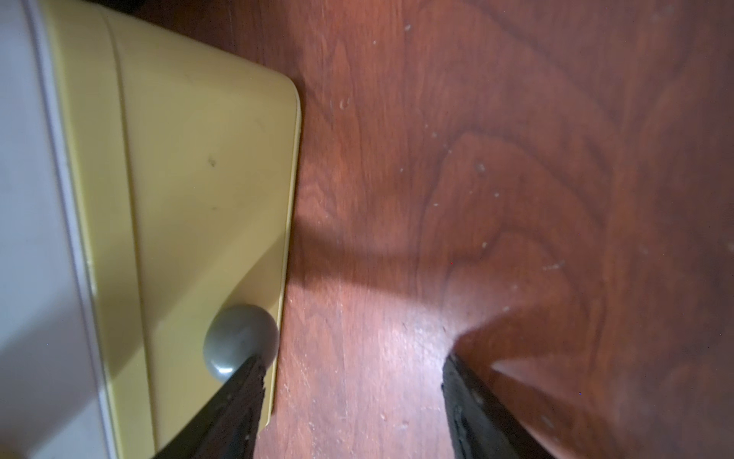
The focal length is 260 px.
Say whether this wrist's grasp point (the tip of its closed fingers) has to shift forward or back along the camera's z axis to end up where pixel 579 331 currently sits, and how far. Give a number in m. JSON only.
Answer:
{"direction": "back", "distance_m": 0.022}

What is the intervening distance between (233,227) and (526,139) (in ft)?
0.325

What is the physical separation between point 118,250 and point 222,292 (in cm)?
3.8

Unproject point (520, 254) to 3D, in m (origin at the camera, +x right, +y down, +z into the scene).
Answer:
(0.050, 0.008, 0.078)

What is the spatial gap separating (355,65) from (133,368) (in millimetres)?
118

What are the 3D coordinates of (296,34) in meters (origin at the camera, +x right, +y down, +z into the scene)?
(-0.025, -0.074, 0.107)

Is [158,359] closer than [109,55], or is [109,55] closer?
[109,55]

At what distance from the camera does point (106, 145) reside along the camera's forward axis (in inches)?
2.36

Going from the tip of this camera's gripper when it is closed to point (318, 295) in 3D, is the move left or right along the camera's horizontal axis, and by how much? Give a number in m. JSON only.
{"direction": "left", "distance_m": 0.019}

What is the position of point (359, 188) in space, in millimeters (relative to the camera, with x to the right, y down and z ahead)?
(2, -14, 104)

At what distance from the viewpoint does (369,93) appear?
9.5cm

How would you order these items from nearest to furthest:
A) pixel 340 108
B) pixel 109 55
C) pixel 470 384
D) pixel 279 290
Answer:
pixel 109 55, pixel 470 384, pixel 340 108, pixel 279 290

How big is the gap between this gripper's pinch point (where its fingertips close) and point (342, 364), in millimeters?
34

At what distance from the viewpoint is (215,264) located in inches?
3.65

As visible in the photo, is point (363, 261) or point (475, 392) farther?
point (363, 261)

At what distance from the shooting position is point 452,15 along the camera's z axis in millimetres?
77

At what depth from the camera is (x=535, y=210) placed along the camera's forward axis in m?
0.074

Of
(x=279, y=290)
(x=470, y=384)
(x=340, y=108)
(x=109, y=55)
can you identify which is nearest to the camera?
(x=109, y=55)

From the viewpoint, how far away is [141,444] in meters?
0.087

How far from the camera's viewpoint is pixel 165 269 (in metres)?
0.078

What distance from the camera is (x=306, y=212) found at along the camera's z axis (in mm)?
120

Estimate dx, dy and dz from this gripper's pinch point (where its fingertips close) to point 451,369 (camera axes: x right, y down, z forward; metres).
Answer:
(0.032, -0.005, -0.007)

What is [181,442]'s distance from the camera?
0.198ft

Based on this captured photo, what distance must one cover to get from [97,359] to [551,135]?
0.135 m

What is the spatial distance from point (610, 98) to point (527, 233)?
35mm

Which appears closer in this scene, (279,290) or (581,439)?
(581,439)
